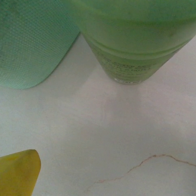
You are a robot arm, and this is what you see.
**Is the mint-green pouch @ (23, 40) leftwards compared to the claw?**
yep

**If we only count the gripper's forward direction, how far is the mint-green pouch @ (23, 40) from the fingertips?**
roughly 2.2 centimetres

